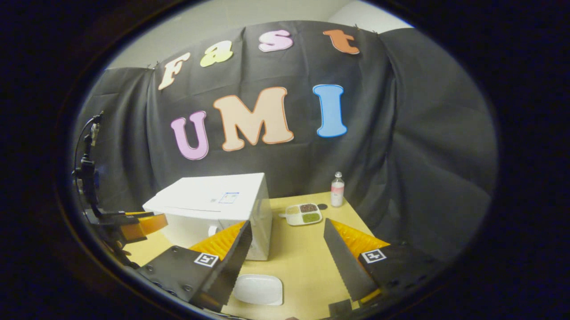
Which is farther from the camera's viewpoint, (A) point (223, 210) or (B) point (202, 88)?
(B) point (202, 88)

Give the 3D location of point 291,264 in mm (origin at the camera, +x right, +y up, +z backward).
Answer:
(19, -371, -351)

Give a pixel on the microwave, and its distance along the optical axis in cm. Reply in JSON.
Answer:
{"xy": [213, 206], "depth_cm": 32.6}

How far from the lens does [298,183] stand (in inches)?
30.24

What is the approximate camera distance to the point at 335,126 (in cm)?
66.1

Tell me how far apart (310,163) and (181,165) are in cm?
79.7

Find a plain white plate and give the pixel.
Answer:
(258,289)

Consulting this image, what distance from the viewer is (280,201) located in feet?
2.473

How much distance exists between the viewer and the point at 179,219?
0.946ft

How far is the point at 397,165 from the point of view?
0.636 metres

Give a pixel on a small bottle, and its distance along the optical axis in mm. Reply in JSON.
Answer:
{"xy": [337, 190], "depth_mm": 589}

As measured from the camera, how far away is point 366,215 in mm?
813

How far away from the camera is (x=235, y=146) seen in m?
0.694

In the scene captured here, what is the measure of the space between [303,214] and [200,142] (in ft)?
2.250

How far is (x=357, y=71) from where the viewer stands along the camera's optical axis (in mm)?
559

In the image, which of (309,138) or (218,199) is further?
(309,138)

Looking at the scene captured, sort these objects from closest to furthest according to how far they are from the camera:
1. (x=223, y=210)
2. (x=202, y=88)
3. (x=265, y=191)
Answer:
(x=223, y=210) < (x=265, y=191) < (x=202, y=88)

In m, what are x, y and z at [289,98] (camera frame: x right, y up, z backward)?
(0.020, 0.351, -0.617)

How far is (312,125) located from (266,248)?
0.627m

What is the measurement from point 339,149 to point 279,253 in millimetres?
612
